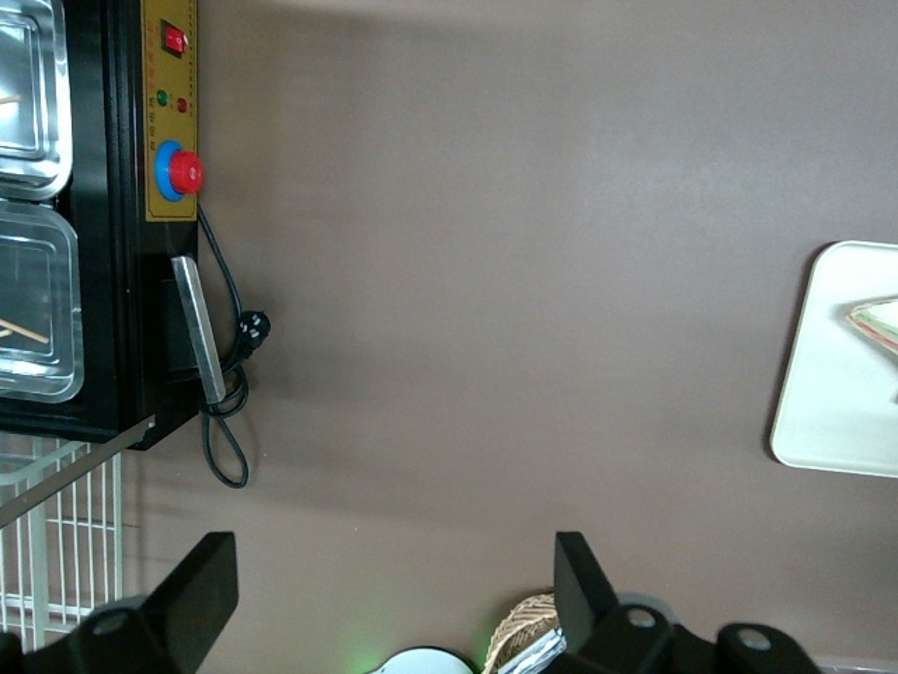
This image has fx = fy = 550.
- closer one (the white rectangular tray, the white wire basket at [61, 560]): the white rectangular tray
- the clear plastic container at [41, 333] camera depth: 0.493 m
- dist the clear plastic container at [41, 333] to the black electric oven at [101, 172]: 0.161 m
